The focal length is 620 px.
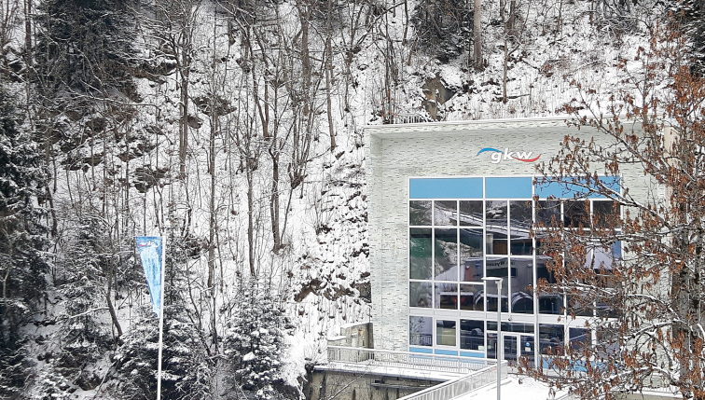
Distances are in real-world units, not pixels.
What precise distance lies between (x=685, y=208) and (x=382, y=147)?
18.2 meters

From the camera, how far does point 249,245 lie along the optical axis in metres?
30.4

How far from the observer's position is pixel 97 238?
92.5ft

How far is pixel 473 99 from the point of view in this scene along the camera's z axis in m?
37.7

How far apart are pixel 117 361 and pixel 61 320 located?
3747 mm

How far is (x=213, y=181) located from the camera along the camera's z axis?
28.9 m

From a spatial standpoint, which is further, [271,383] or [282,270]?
[282,270]

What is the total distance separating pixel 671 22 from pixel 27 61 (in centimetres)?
3462

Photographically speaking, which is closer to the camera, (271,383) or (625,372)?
(625,372)

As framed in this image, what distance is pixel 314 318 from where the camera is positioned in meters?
28.4

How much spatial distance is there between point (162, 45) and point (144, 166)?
675cm

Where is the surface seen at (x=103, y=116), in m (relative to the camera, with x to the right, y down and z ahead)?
(-13.97, -4.70, 34.88)

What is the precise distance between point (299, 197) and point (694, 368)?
1049 inches

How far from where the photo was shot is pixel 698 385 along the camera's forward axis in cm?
813

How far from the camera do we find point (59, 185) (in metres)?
33.2

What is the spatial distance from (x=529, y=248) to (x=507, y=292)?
1.94m

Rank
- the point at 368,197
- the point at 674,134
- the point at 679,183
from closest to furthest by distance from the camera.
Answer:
the point at 679,183 < the point at 674,134 < the point at 368,197

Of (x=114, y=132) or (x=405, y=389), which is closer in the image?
(x=405, y=389)

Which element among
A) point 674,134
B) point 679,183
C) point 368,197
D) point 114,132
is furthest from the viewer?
point 114,132

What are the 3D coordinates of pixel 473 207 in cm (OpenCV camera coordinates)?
(495, 31, 2550)

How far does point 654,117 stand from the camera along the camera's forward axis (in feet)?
30.2

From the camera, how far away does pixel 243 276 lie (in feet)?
95.0

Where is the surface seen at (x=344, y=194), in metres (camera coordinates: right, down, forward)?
(-0.42, -0.30, 33.16)
